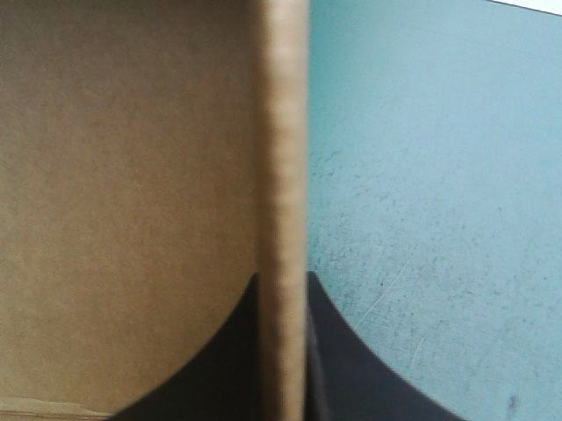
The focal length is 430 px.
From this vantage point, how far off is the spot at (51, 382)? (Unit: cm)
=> Close to 20.0 cm.
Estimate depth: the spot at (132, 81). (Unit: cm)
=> Around 16.7 cm.
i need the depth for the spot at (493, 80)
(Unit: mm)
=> Looks like 410 mm.
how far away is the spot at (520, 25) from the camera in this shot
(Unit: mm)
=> Looks like 430 mm.
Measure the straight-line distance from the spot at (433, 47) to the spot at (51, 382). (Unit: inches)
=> Estimated: 16.3 in.
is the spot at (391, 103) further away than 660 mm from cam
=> No
